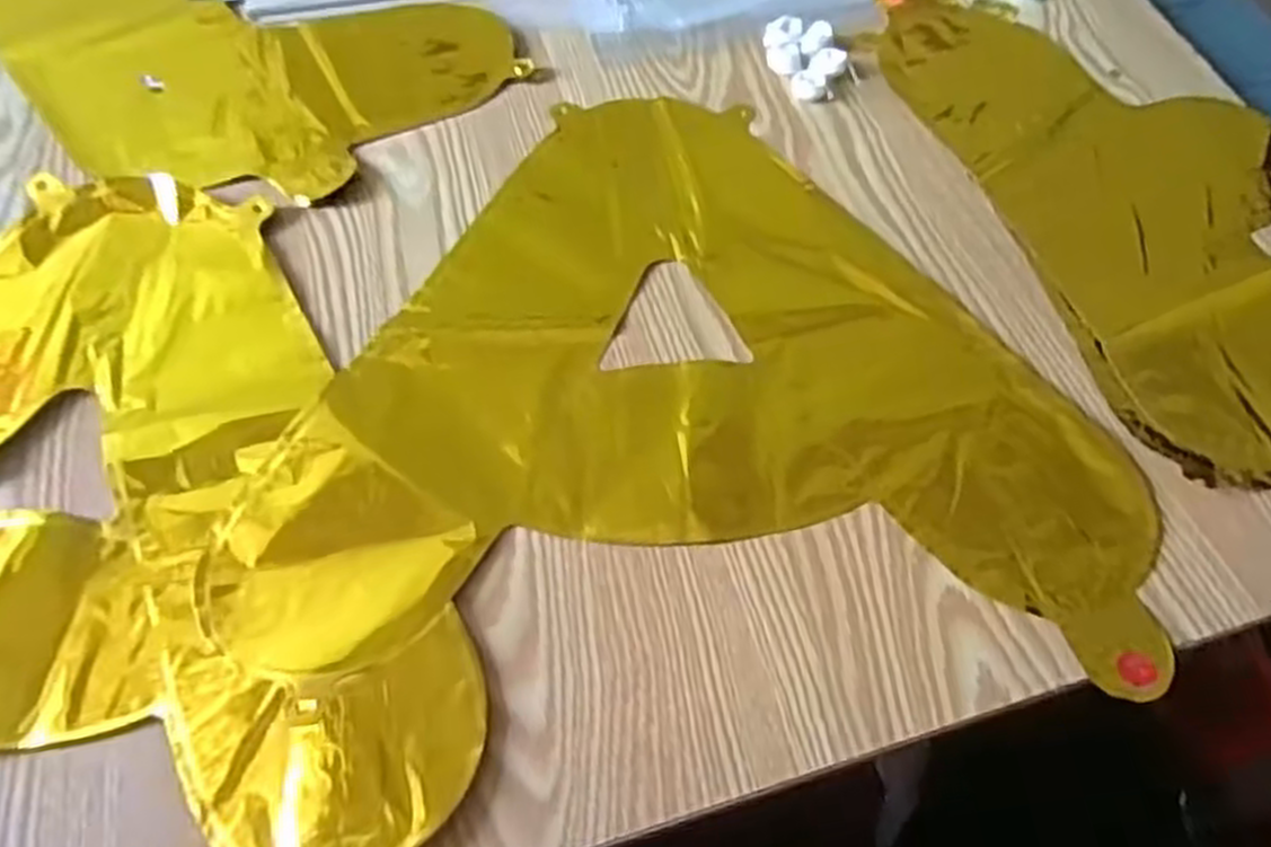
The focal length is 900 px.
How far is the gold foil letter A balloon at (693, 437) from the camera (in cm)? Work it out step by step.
Edge pixels: (525, 160), (1160, 696)
Actual size ~ 38.5 cm
Apparent size = sqrt((1160 - 525)**2 + (696 - 160)**2) = 831 px
Distance = focal length * actual size / apparent size = 900 * 38.5 / 831 = 41.7 cm
